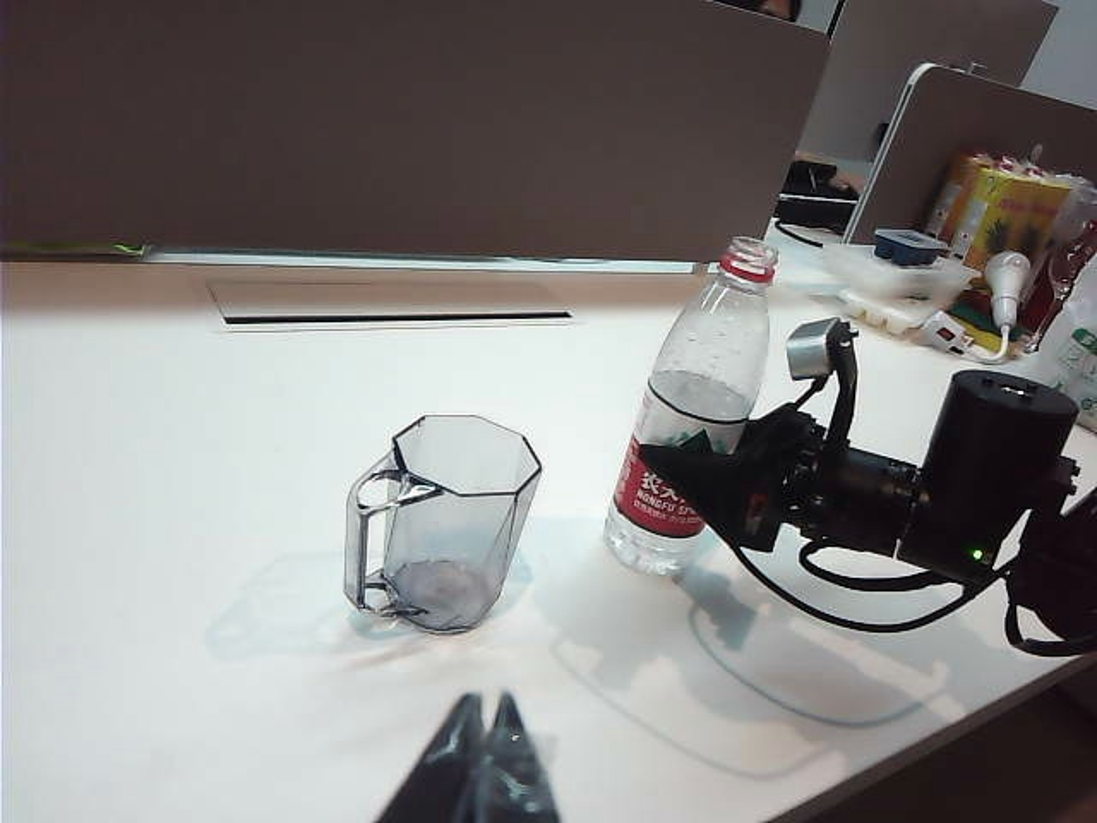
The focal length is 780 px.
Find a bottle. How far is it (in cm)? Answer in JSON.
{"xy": [710, 364], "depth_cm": 46.6}
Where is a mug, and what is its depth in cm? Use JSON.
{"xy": [463, 475], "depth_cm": 46.1}
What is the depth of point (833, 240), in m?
1.59
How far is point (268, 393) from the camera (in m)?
0.64
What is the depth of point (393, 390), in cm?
68.3
